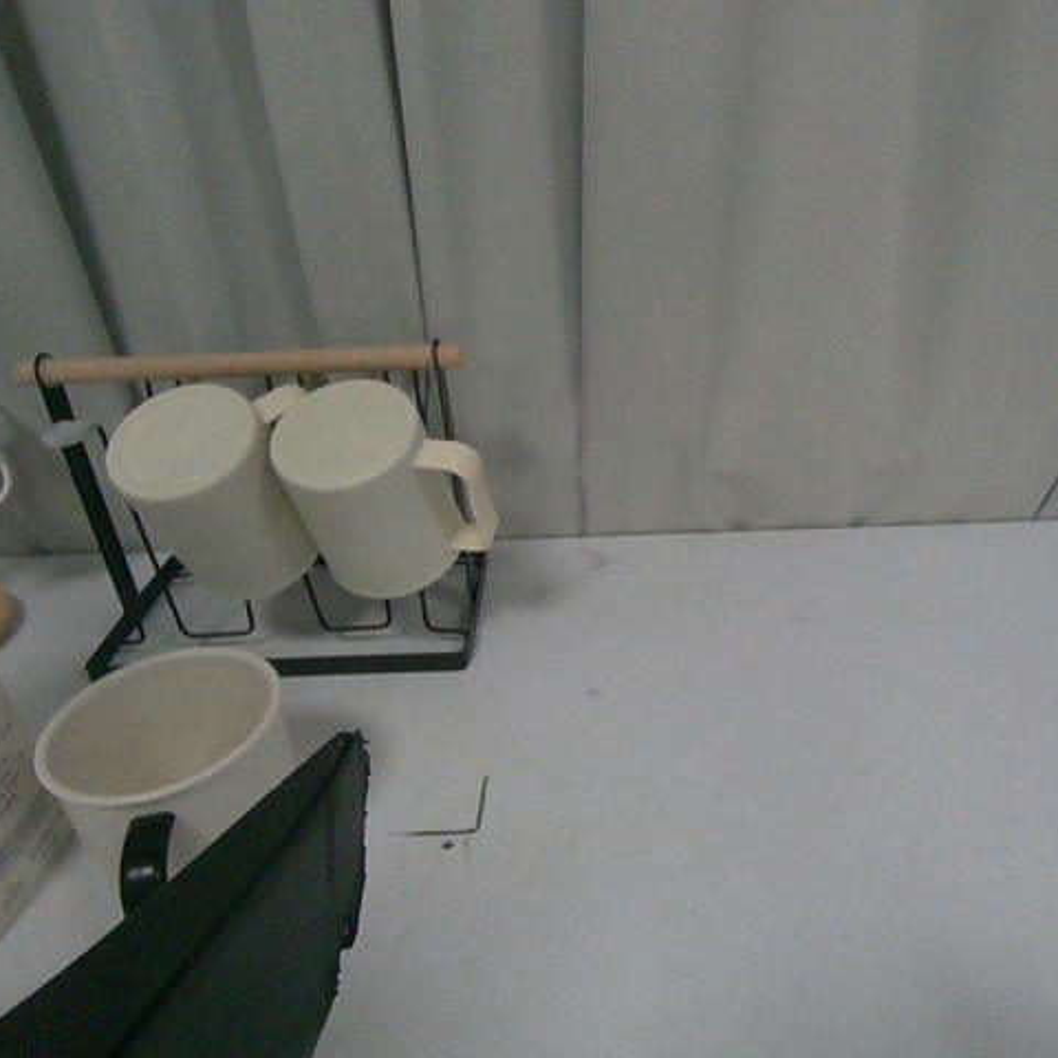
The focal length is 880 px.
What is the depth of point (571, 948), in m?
0.36
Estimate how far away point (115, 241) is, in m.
0.52
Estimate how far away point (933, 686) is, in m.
0.50
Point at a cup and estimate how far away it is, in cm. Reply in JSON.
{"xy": [364, 474], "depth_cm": 41.9}
